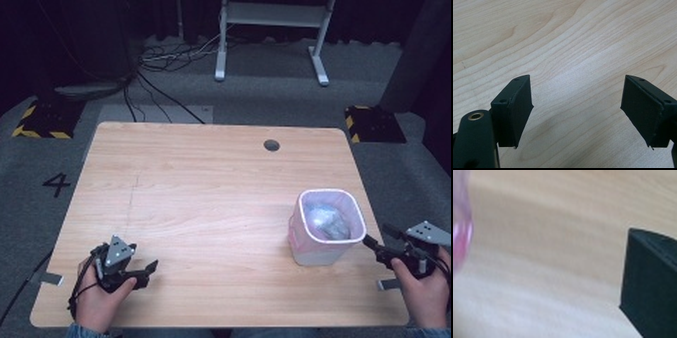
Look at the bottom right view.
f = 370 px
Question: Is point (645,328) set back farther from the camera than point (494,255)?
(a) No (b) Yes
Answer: (a) No

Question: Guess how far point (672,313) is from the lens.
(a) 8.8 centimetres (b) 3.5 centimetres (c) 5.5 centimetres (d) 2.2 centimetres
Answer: (a) 8.8 centimetres

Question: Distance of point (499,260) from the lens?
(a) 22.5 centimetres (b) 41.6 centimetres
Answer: (a) 22.5 centimetres

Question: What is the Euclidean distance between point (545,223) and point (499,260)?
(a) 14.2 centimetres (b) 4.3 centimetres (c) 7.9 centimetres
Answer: (b) 4.3 centimetres

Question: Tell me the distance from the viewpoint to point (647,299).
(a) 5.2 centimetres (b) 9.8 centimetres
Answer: (b) 9.8 centimetres

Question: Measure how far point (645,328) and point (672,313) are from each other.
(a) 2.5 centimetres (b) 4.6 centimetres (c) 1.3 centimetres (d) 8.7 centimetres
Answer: (c) 1.3 centimetres

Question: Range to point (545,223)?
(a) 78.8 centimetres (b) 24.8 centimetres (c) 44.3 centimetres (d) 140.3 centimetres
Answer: (b) 24.8 centimetres

